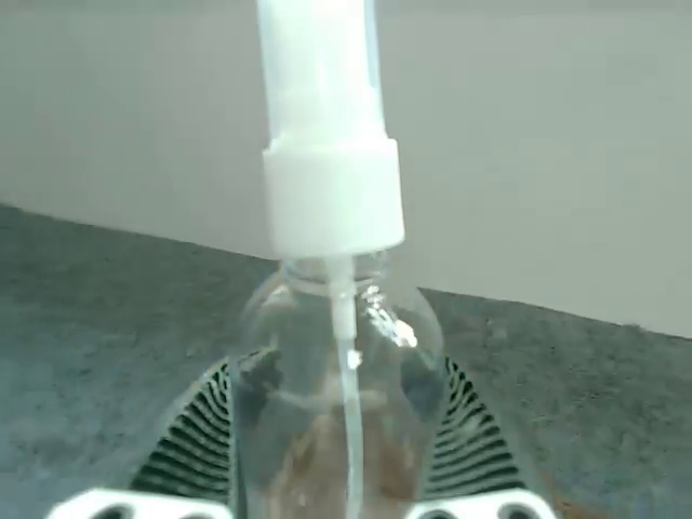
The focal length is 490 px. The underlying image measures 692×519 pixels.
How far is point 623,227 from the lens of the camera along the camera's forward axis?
306mm

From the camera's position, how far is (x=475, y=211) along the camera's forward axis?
0.338 meters

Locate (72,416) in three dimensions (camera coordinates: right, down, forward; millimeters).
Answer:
(-179, 99, 307)

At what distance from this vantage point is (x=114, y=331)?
37.0 centimetres

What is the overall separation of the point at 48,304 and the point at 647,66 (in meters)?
0.453

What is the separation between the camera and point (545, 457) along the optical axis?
0.263 meters

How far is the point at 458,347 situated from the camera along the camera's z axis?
33.2 cm

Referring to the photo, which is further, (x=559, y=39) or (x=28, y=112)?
(x=28, y=112)

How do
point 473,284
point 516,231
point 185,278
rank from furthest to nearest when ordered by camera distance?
point 185,278, point 473,284, point 516,231

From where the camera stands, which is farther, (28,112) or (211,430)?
(28,112)

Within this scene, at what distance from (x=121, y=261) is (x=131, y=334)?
10.8cm

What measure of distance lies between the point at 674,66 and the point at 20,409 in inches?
17.09

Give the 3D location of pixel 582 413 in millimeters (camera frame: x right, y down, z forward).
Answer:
(130, 89, 284)

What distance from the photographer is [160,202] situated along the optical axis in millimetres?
456

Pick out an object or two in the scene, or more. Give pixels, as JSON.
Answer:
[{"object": "upright bottle", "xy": [335, 410]}]

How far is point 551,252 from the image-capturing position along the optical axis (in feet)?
1.092

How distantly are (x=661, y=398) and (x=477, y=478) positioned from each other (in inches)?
10.36

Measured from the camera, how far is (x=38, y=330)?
37.7 centimetres
